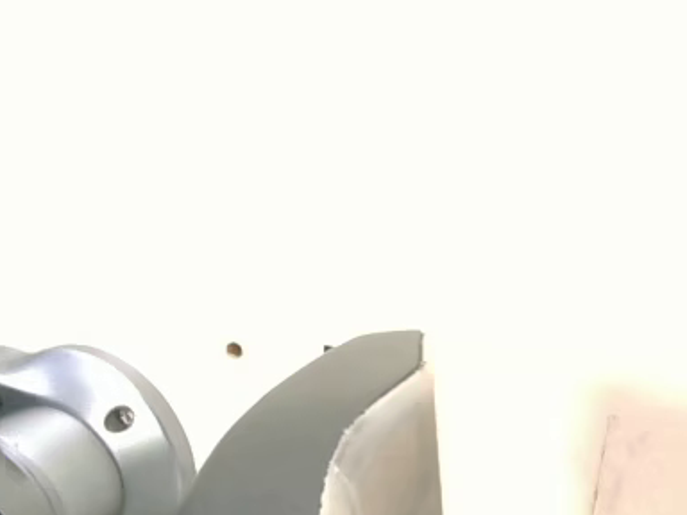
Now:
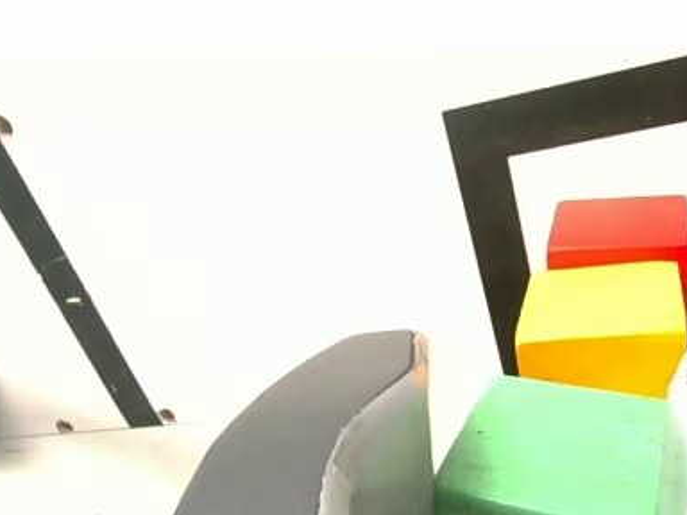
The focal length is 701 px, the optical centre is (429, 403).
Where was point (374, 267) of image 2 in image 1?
out of view
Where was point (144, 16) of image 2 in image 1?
[587, 374]
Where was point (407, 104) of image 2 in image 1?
out of view
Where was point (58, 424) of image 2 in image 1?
out of view
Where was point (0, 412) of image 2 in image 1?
out of view
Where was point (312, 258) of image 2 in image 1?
out of view
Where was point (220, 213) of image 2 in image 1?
out of view
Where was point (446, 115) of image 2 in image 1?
out of view
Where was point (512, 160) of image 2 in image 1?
out of view
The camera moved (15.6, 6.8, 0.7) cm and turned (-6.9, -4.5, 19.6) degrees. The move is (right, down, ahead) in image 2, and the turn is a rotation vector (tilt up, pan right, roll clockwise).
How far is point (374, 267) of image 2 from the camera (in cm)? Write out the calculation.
In image 1: out of view, so can't triangulate
Depth by eye ≈ 25.9 cm
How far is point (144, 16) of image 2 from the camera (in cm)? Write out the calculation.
In image 1: (587, 374)
Lens distortion: small
With the camera's turn undone = (587, 374) rotated by (6.9, 4.5, -19.6) degrees = (614, 226)
Disparity in x = 614 - 144 = 470 px
Pixels from centre = 614 - 429 = 185 px
Depth = (focal length · move right - pixels from centre · move ahead) / disparity = (701 · 15.6 - 185 · 0.7) / 470 = (10935.6 - 129.5) / 470 = 10806.1 / 470 = 23.0 cm
